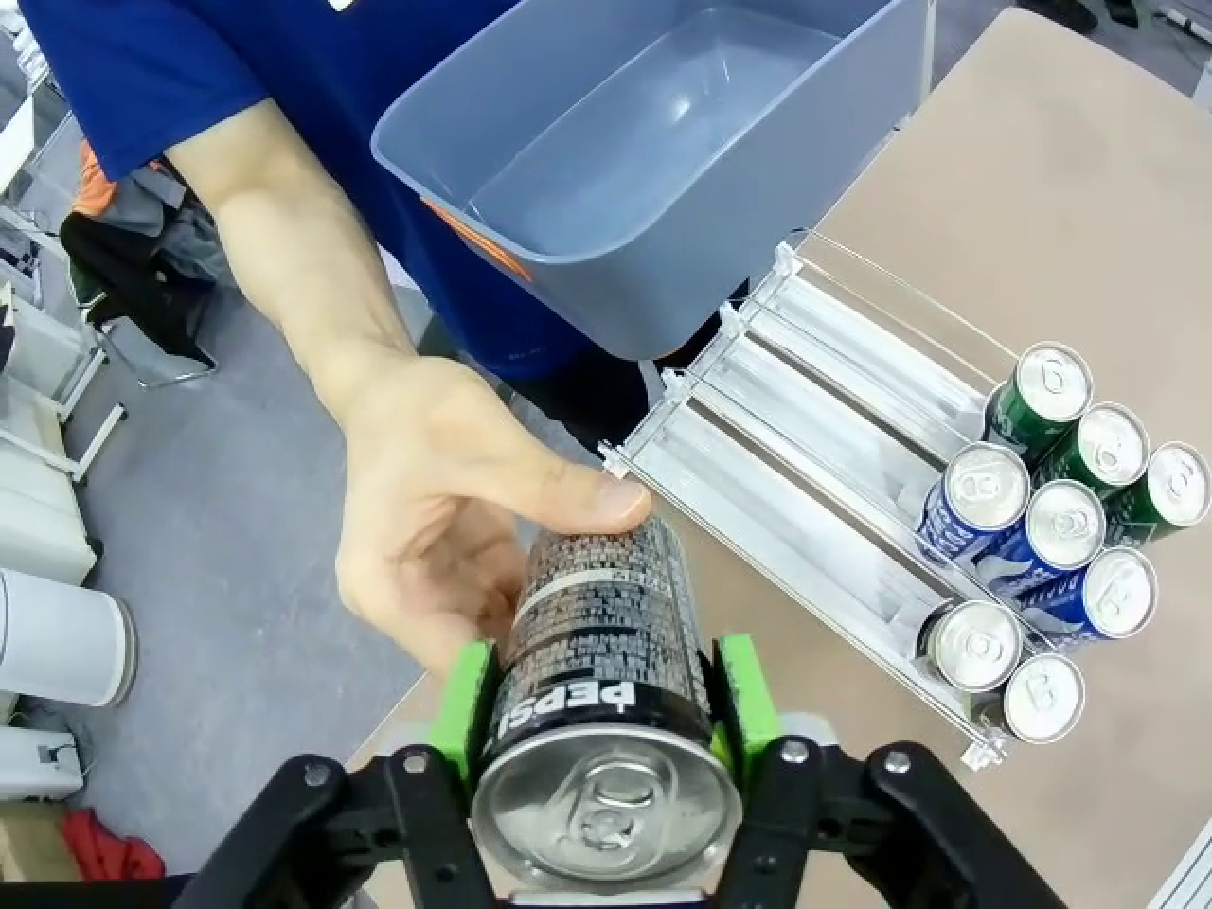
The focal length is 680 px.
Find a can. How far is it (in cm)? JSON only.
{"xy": [603, 794], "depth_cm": 10.6}
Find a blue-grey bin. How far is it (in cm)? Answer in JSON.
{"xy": [625, 152], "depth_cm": 39.2}
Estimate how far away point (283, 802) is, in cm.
8.6
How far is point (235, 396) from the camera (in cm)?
195.7
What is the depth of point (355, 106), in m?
0.364
